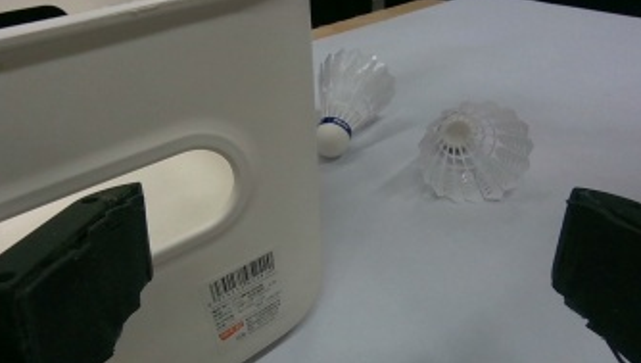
What is the distance between the camera and the point at (492, 333)? Answer in cm. Round it.
Approx. 19cm

Straight-line distance, the point at (221, 8) to the point at (380, 2)? Answer in cm. Round it.
Approx. 135cm

What distance is the point at (162, 248) from the camera at? Answer in cm. Round it.
Approx. 12cm

the point at (221, 8) further than 16cm from cam
No

How much distance separates the camera from the point at (380, 2)? Answer in cm. Round it.
Approx. 133cm

From the camera's point of view, is the point at (267, 262) more than 10cm away?
Yes

Depth estimate for the point at (440, 356), please. Answer in cm. Round it.
Approx. 18cm

